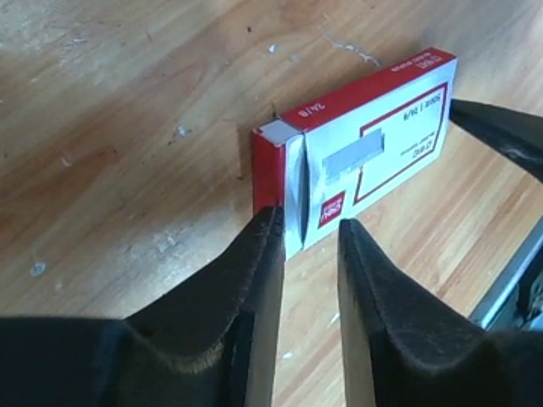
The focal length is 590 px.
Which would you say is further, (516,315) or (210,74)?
(516,315)

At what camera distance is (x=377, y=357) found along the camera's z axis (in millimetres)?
62

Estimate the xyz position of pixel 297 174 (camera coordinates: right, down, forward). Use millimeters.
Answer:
(7, -7, 147)

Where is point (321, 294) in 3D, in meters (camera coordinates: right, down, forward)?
(0.018, 0.031, 0.209)

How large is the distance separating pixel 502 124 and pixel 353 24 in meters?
0.066

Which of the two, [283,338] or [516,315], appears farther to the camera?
[516,315]

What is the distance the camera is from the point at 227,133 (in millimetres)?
140

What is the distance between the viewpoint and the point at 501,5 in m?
0.214

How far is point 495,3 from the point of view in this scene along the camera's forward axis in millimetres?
210

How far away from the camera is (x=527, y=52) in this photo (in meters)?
0.250

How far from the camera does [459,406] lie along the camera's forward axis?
4.2cm

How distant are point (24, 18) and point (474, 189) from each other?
0.225m

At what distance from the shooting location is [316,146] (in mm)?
147

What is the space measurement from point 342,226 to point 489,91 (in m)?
0.140

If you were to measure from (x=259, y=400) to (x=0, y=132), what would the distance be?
0.063 m

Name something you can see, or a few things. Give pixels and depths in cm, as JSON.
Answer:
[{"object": "small flat white-and-red cardboard box", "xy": [369, 144], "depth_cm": 16.3}]

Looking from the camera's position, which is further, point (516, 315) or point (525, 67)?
point (516, 315)

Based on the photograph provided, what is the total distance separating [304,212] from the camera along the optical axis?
0.155 meters
